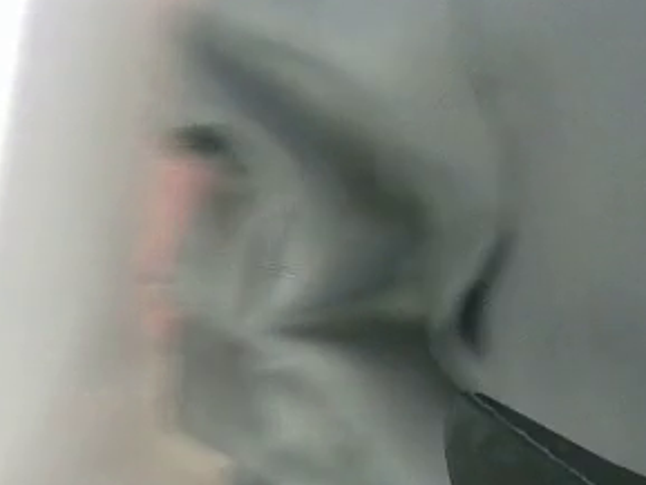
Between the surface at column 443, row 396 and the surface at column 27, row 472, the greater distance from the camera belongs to the surface at column 27, row 472.
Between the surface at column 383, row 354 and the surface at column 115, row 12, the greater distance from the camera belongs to the surface at column 115, row 12.
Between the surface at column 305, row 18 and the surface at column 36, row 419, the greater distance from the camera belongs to the surface at column 36, row 419.
